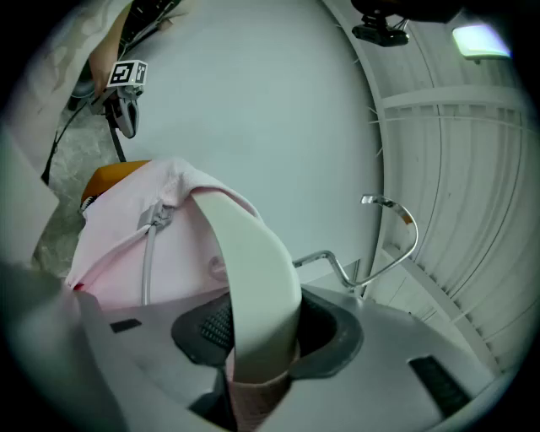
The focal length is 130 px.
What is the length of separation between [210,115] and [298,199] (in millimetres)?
1046

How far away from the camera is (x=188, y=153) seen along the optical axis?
2.911 feet

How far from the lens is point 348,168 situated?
3.640 feet

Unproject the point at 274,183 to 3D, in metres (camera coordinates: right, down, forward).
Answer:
(0.041, -0.304, 1.093)

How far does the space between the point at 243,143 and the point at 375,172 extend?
1445 millimetres

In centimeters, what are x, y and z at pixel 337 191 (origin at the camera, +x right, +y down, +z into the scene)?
(68.4, -27.6, 119.3)

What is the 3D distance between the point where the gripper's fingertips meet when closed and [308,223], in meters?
1.26

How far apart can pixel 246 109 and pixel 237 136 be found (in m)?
0.23

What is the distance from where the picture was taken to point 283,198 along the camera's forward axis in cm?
115.9

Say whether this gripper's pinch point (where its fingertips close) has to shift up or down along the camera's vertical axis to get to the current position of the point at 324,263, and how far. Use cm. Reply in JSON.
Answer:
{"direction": "down", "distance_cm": 57.7}

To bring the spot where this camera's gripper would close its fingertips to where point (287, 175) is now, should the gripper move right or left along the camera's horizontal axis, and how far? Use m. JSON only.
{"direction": "right", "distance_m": 0.159}

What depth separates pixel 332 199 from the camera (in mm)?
1227

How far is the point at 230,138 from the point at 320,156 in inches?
30.74

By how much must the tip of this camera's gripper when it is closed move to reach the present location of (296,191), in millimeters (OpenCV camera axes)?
(252, -302, 1036)

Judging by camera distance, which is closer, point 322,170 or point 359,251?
point 322,170

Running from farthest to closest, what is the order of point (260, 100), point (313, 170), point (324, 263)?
point (324, 263) → point (313, 170) → point (260, 100)

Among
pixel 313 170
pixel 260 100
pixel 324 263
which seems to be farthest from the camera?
pixel 324 263

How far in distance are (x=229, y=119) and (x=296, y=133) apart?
549 mm

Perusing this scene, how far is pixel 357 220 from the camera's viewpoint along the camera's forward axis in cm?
138.8

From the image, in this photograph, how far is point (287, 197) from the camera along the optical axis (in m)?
1.16

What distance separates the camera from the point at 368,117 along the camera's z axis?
903 millimetres

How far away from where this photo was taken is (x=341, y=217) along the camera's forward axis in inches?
52.41

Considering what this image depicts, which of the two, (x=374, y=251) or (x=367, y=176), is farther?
(x=374, y=251)

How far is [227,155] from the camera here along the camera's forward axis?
946mm

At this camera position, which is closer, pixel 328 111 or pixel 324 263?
pixel 328 111

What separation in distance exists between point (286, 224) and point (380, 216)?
1.35 metres

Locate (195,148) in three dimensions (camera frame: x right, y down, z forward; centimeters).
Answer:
(-61.1, -57.4, 87.8)
